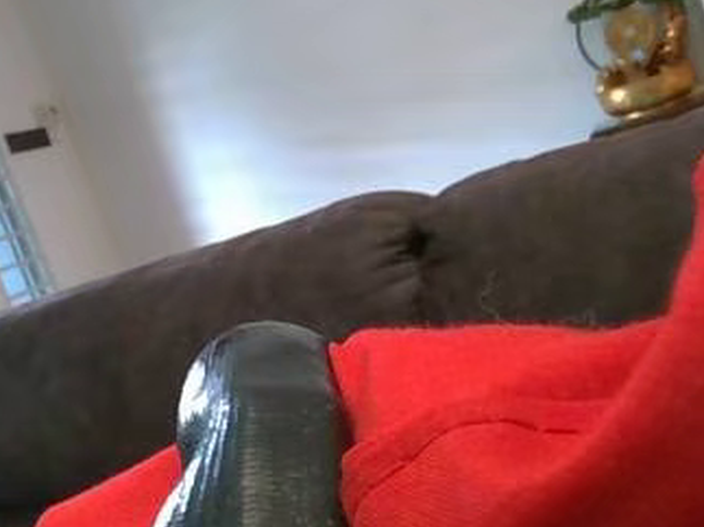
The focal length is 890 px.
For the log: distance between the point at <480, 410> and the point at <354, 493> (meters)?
Just about 0.011 m.
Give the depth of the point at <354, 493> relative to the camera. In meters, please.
I'd estimate 0.062 m.
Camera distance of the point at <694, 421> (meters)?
0.072 m, roughly.
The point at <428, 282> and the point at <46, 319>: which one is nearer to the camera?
The point at <428, 282> is nearer the lens.
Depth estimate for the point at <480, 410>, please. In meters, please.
About 0.066 m from the camera.
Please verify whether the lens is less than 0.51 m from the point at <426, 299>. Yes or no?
no
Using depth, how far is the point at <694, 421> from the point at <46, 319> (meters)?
Best guess: 0.855 m.
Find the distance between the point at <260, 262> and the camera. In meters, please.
Its depth is about 0.780 m.
